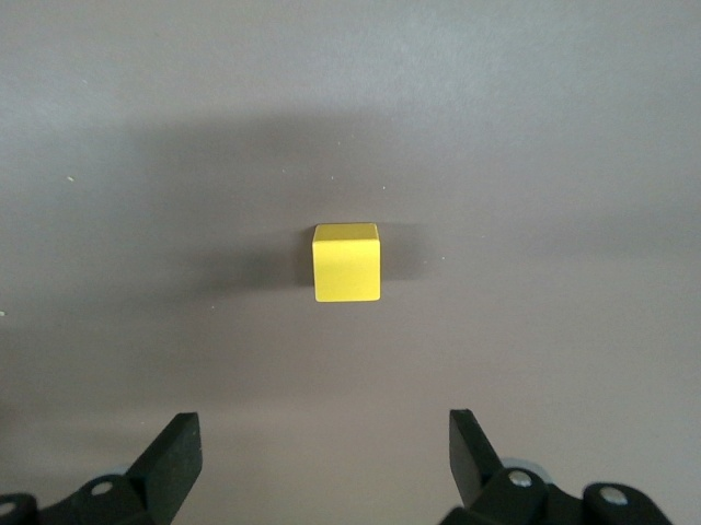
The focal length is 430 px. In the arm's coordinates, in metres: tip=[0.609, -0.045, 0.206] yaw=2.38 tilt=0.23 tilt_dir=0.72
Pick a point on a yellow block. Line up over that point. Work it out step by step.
Yellow block: at (344, 248)
Going straight down, the gripper lands at: (340, 268)
Offset right in the picture ≈ 0.003 m
Offset up in the picture ≈ 0.015 m
Picture right, in the arm's axes = (cos(yaw), sin(yaw)) = (cos(2.38), sin(2.38)) = (-0.724, 0.690)
Picture up, in the arm's axes = (-sin(yaw), cos(yaw)) = (-0.690, -0.724)
Move = offset right × picture right + offset up × picture up = 0.003 × (-0.724, 0.690) + 0.015 × (-0.690, -0.724) = (-0.013, -0.009) m
New position = tip + move = (0.609, -0.045) + (-0.013, -0.009) = (0.596, -0.054) m
Length of the move = √((-0.013)² + (-0.009)²) = 0.016 m
Lined up already (within 0.02 m)? 0.016 < 0.02, so yes
